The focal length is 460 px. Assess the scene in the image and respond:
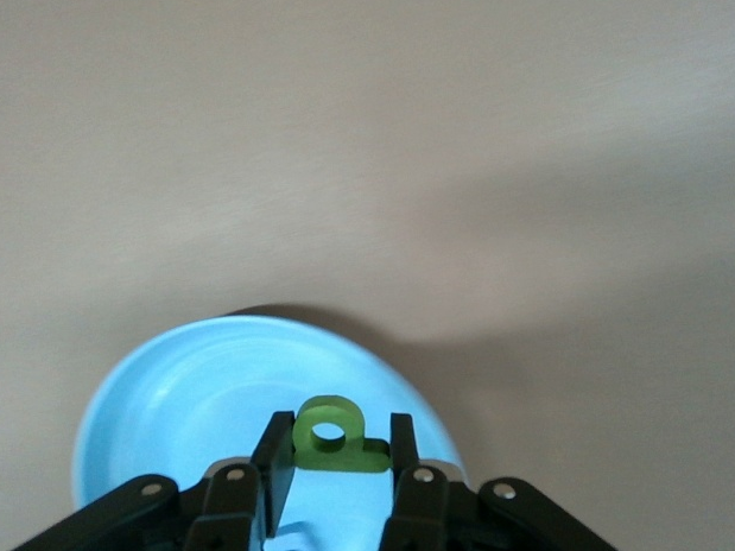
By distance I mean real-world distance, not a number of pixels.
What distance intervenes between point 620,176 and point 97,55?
256 millimetres

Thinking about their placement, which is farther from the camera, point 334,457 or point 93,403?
point 93,403

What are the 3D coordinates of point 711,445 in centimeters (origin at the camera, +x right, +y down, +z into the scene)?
(16.1, 8.0, 21.1)

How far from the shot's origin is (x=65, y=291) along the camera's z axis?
0.25 meters

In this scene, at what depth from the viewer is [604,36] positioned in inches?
7.69

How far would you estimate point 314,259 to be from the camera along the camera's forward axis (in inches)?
8.94

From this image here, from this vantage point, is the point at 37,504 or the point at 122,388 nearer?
the point at 122,388

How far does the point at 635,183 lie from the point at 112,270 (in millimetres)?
261

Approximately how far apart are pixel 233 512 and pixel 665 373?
20.2cm

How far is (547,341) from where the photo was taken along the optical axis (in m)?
0.22

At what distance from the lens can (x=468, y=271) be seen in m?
0.22

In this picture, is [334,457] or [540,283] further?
[540,283]

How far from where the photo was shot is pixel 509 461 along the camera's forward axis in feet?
0.74

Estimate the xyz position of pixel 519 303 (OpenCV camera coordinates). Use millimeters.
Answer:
(71, 13, 215)

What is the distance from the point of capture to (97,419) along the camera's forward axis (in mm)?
231

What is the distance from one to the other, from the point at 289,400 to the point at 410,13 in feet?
0.63

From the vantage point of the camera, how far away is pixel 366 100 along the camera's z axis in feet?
0.70

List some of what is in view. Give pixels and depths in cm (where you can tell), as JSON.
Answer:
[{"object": "blue plate", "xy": [187, 396], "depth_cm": 24.3}, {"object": "green letter", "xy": [330, 436]}]
